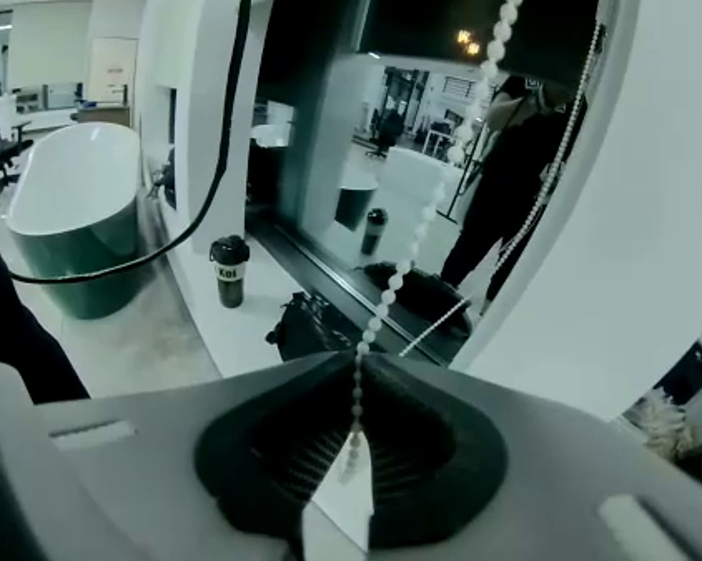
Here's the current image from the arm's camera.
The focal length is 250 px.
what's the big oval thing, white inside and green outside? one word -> Bathtub
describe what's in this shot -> A wrist or gripper camera view of a gripper holding a beaded chain near a dark reflective window, with a tumbler and a black bag on the sill and a green and white bathtub off to the left.
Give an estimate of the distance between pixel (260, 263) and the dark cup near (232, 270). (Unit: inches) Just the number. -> 9.6
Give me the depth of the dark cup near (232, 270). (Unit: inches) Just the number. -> 22.1
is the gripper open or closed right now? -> It looks closed, pinching the beaded chain at its tip.
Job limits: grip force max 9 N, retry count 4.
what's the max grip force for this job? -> The max grip force is 9 N.
